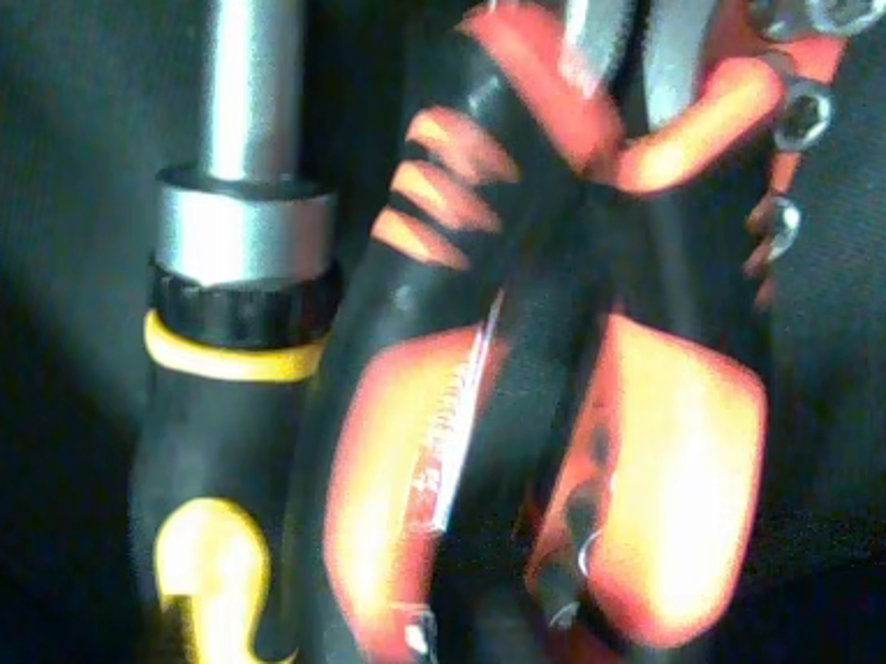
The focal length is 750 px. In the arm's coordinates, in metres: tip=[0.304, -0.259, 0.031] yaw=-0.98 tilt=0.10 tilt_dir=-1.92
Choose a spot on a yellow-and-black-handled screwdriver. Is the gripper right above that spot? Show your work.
Yellow-and-black-handled screwdriver: at (244, 251)
Going straight down, the gripper lands at: (343, 631)
Error right in the image ≈ -0.011 m
Error up in the image ≈ 0.043 m
Image right, in the arm's axes = (cos(yaw), sin(yaw)) = (cos(-0.98), sin(-0.98)) = (0.557, -0.830)
Image up, in the arm's axes = (-sin(yaw), cos(yaw)) = (0.830, 0.557)
Move = error right * image right + error up * image up = -0.011 * (0.557, -0.830) + 0.043 * (0.830, 0.557) = (0.030, 0.033) m
Target = tip + move = (0.304, -0.259) + (0.030, 0.033) = (0.334, -0.226) m
Distance to move = sqrt(0.030^2 + 0.033^2) = 0.045 m
Lined up (within 0.02 m)? 0.045 >= 0.02, so no
